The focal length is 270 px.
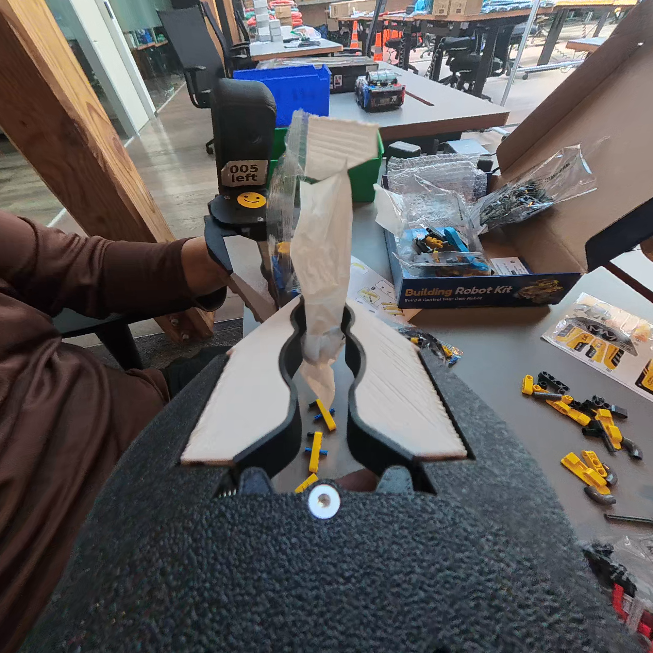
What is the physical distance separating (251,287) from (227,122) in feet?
0.39

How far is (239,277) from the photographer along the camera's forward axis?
0.20 m

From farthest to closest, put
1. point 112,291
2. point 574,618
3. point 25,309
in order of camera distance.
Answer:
point 112,291 > point 25,309 > point 574,618

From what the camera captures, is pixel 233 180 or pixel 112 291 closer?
pixel 233 180

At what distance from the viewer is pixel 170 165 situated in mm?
2904

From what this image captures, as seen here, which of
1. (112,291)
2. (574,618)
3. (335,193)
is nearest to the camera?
(574,618)

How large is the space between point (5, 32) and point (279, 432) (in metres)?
0.99

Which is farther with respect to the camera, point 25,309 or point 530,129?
point 530,129

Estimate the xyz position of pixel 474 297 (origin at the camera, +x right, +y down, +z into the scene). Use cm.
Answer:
(20.8, -4.1, 38.5)

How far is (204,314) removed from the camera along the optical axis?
1.21 metres

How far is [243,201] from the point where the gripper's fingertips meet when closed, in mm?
158

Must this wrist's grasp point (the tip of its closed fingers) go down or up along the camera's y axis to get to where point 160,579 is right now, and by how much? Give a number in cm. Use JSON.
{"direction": "down", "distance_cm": 5.3}

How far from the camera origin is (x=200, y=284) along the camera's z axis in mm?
375

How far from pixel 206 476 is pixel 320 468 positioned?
24.8cm

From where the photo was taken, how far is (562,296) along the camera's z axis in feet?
1.24

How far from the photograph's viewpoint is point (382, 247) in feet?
1.69

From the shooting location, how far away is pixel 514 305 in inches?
15.58

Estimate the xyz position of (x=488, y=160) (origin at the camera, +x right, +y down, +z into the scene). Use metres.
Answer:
(0.340, -0.349, 0.575)

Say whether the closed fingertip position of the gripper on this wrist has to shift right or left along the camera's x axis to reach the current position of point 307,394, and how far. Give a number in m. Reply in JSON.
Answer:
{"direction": "left", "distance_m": 0.022}

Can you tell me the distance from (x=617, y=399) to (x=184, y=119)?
557.5 centimetres

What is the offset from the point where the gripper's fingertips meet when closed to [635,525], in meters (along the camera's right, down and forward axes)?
(0.265, 0.184, 0.082)

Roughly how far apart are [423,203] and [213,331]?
1065 millimetres

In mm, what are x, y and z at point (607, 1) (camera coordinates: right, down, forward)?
(2985, -3447, 2909)

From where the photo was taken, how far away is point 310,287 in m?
0.11

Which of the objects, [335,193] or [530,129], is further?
[530,129]

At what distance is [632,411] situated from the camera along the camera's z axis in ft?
0.96

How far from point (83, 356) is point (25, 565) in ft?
0.70
